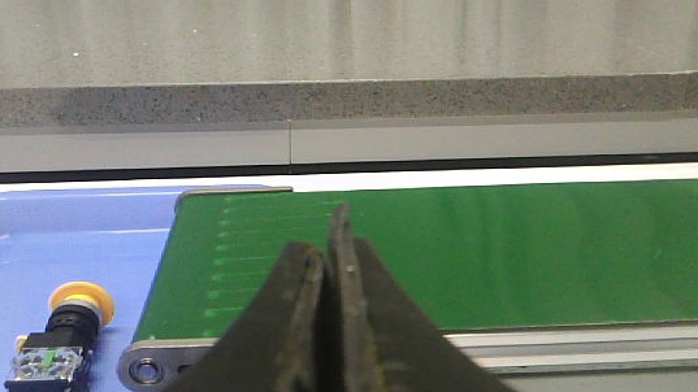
Q1. left or right: which way does the green conveyor belt located at 493,243 go to reach the button located at 61,351?
A1. Left.

Q2. From the green conveyor belt located at 493,243, is the button located at 61,351 down or up in the frame?
A2. Down.

